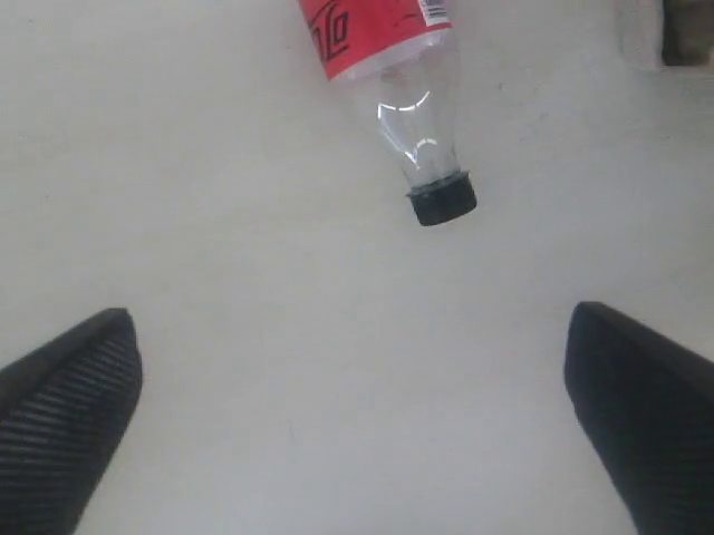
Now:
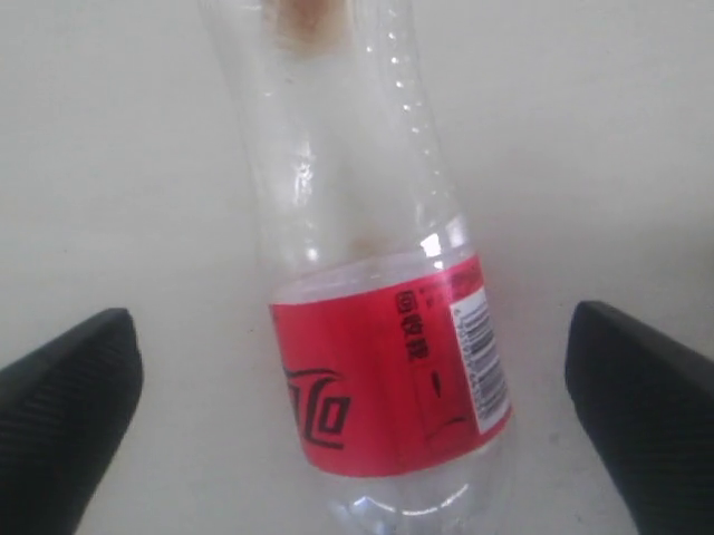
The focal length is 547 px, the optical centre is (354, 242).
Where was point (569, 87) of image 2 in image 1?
out of view
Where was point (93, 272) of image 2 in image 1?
[183, 47]
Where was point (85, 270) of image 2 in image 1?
[178, 47]
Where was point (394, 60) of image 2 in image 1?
out of view
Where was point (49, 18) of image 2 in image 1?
out of view
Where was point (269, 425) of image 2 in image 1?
[312, 130]
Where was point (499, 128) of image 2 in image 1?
out of view
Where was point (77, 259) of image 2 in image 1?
[171, 40]
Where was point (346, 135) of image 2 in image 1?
out of view
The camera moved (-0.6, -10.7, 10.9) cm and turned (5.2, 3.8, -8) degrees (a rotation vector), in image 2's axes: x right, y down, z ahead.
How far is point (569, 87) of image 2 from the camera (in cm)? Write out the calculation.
Match in image 1: out of view, so can't triangulate
Depth: about 19.4 cm
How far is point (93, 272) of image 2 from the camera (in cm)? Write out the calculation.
Match in image 1: (183, 47)
Lens distortion: small
With the camera's turn undone = (183, 47) rotated by (-5.2, -3.8, 8) degrees = (174, 74)
Shift in y = 74 - 272 = -198 px
Pixels from centre = 74 - 242 = -168 px
Depth = (focal length * move down - pixels from centre * move ahead) / shift = (547 * (-10.7) - (-168) * 10.9) / (-198) = (-5852.9 - (-1831.2)) / (-198) = -4021.7 / (-198) = 20.3 cm
